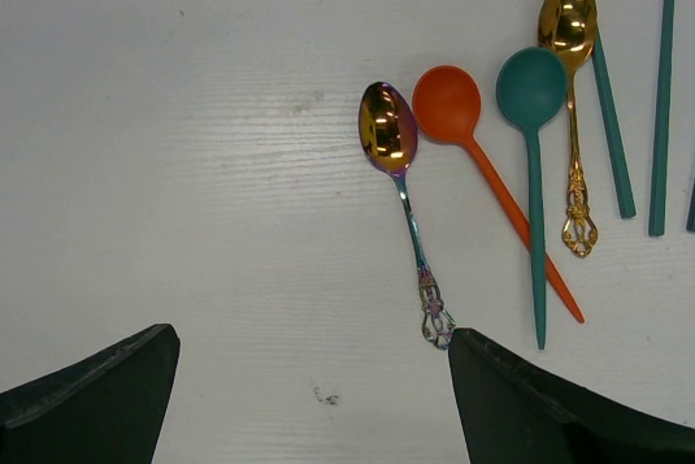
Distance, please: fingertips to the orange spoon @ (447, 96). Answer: 20.6 centimeters.
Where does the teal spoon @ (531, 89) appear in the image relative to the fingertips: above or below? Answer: Above.
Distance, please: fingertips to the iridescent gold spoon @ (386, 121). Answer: 18.5 centimeters.
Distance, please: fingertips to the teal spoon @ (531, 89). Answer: 23.1 centimeters.
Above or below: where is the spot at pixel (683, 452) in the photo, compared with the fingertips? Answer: Below.
